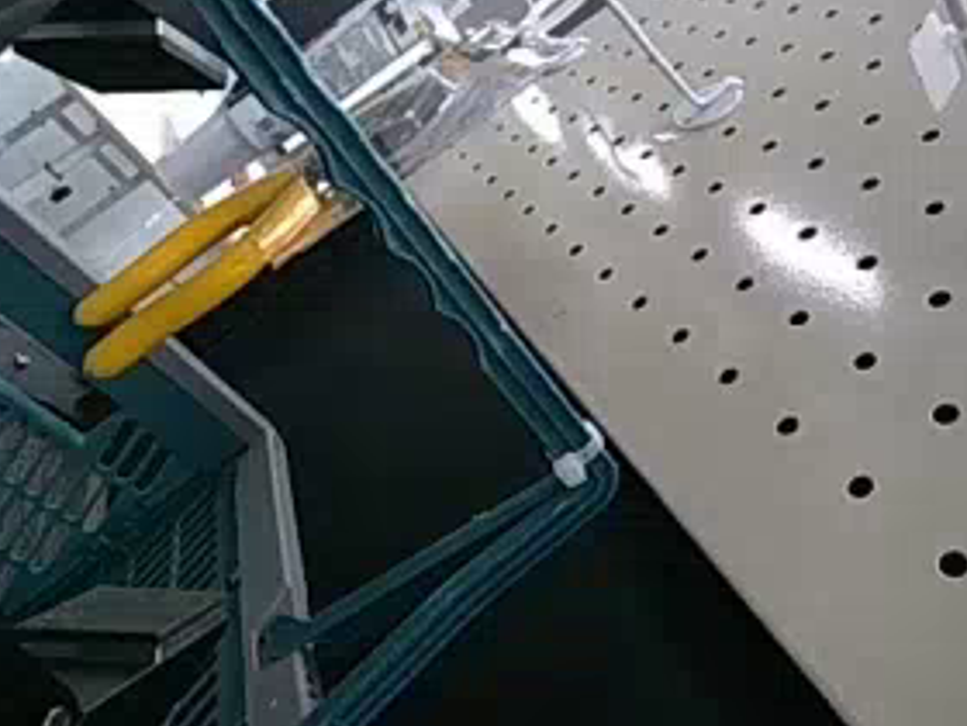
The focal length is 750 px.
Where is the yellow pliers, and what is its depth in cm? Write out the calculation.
Pixel: (278, 209)
Endpoints: (178, 228), (226, 299)
Size in the image = sqrt((226 - 178)^2 + (299 - 228)^2) = 86 px
Physical size ≈ 2.8 cm
Distance = focal length * physical size / size in the image = 750 * 2.8 / 86 = 24.4 cm
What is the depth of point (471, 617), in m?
0.232
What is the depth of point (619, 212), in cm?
33.0
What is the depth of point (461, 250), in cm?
38.1
